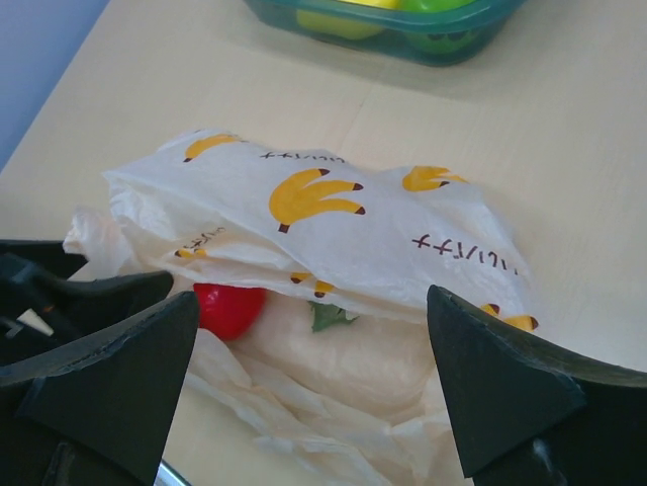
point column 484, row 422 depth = 0.10 m.
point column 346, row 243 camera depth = 0.22 m.
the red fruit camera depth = 0.33 m.
